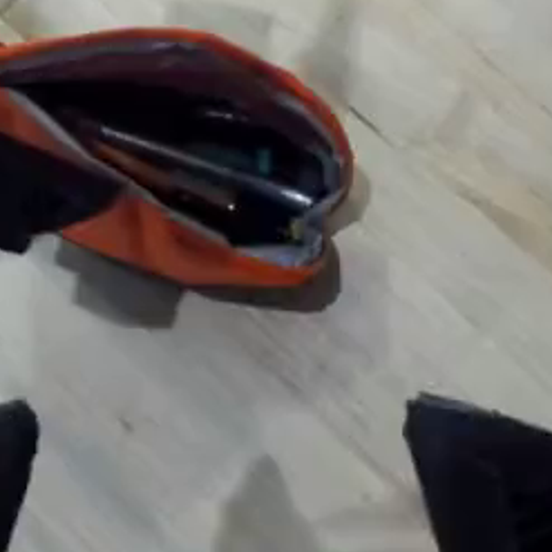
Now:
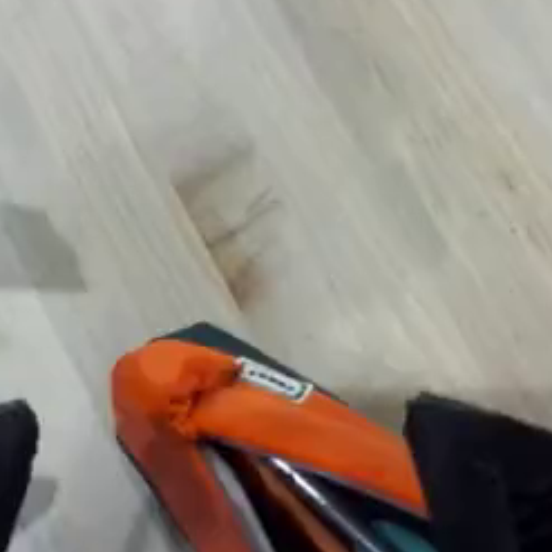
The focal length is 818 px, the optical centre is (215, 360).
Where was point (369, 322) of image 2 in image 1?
[142, 18]
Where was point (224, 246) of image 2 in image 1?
[10, 8]
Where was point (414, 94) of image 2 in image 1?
out of view
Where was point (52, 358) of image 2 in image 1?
out of view
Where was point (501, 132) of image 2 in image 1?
out of view
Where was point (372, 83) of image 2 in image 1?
out of view
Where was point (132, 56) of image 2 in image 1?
out of view
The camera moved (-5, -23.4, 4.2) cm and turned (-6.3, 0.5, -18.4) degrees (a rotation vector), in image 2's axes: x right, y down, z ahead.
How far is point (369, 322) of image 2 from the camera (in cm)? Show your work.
Same point in image 1: (142, 18)
Lens distortion: small
Without the rotation = (142, 18) rotated by (6.3, -0.5, 18.4) degrees = (263, -99)
Disparity in y = -99 - 322 = -421 px
Pixels from centre = -99 - 360 = -459 px
Depth = (focal length * move down - pixels from centre * move ahead) / disparity = (818 * (-23.4) - (-459) * 4.2) / (-421) = (-19141.2 - (-1927.8)) / (-421) = -17213.4 / (-421) = 40.9 cm
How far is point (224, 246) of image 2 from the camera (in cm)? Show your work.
Same point in image 1: (10, 8)
Lens distortion: small
Without the rotation = (10, 8) rotated by (6.3, -0.5, 18.4) degrees = (134, -156)
Disparity in y = -156 - 246 = -402 px
Pixels from centre = -156 - 360 = -516 px
Depth = (focal length * move down - pixels from centre * move ahead) / disparity = (818 * (-23.4) - (-516) * 4.2) / (-402) = (-19141.2 - (-2167.2)) / (-402) = -16974 / (-402) = 42.2 cm
